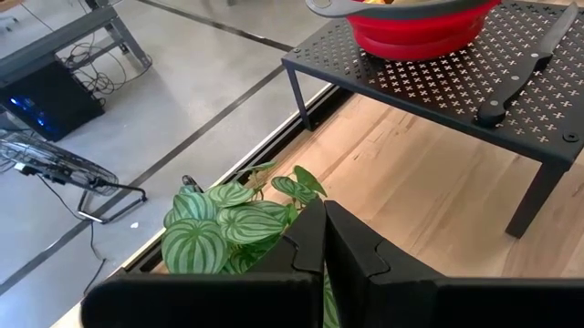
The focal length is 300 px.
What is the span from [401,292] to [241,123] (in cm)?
193.7

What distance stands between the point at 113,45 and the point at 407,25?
315.2 centimetres

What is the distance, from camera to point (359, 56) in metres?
0.353

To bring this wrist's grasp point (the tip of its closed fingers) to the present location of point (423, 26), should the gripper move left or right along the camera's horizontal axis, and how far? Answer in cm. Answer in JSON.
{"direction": "right", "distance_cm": 10.7}

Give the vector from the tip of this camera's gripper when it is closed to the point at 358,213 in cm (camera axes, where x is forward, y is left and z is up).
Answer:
(26.8, -7.2, -4.1)

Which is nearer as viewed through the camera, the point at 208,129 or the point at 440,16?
the point at 440,16

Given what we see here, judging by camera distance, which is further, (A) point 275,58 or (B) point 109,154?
(A) point 275,58

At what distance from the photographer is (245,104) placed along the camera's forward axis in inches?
80.64

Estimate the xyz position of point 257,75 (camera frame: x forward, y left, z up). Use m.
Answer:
(2.259, 0.277, 0.698)

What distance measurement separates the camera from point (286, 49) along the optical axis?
240.3 cm

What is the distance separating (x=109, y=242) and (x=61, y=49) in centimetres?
181.4

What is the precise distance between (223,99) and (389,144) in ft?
6.204

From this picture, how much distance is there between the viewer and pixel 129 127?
87.69 inches

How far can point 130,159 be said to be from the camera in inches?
77.70

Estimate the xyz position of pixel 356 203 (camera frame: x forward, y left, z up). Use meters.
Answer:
(0.386, -0.081, -0.049)

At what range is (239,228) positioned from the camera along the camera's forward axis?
0.245 m

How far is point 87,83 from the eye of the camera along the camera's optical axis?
8.120 feet

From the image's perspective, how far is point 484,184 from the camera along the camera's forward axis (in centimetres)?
36.0

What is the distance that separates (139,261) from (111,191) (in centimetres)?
142.4

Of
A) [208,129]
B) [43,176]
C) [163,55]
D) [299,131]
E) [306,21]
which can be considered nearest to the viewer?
[299,131]

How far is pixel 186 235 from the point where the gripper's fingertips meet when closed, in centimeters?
16.9

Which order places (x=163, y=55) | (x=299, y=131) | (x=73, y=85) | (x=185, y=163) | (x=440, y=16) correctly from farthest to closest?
(x=163, y=55)
(x=73, y=85)
(x=185, y=163)
(x=299, y=131)
(x=440, y=16)

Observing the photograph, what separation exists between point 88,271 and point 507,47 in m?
1.839

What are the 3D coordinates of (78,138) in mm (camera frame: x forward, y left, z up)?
(2295, 1695, 222)

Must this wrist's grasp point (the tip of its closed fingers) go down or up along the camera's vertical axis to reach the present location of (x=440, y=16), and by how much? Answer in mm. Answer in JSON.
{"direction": "up", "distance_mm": 149}

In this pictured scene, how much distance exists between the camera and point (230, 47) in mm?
2649

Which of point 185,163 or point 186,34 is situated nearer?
point 185,163
